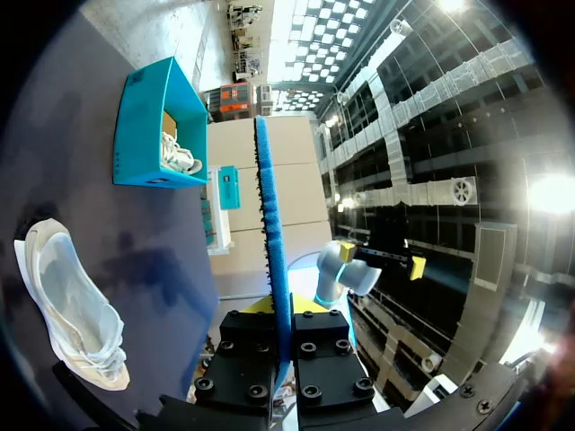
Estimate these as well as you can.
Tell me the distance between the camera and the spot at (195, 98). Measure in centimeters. 48 centimetres.
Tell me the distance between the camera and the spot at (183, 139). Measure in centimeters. 62 centimetres.
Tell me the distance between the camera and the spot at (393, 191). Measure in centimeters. 422 centimetres.
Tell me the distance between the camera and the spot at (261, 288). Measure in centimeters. 218 centimetres.
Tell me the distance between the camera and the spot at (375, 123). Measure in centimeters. 424 centimetres.
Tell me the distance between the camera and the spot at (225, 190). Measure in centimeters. 168 centimetres.
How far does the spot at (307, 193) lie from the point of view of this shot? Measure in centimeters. 236 centimetres.
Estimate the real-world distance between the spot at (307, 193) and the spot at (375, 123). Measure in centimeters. 364 centimetres.
